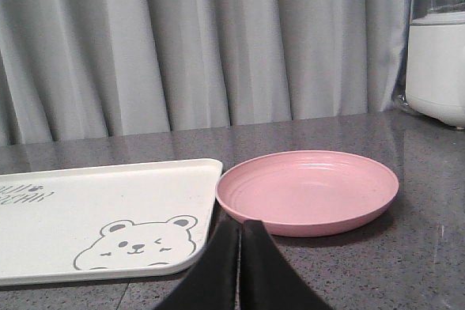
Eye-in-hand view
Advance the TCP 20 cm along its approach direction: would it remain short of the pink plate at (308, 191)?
yep
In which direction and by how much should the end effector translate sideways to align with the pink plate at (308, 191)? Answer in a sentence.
In the left-right direction, the pink plate at (308, 191) is displaced from the claw by 8.2 cm to the right.
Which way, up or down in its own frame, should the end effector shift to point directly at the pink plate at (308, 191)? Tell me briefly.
Shift down.
